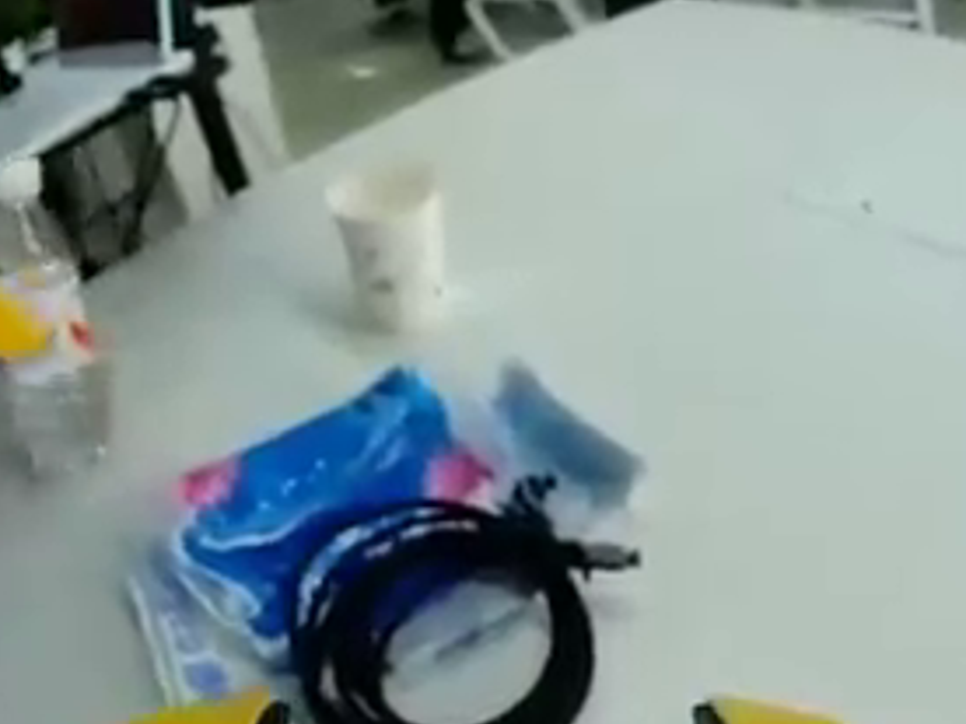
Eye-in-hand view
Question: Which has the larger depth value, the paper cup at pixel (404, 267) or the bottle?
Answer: The paper cup.

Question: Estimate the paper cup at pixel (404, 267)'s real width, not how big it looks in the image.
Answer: Roughly 5.7 centimetres.

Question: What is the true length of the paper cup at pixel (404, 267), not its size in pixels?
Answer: Roughly 9.7 centimetres.

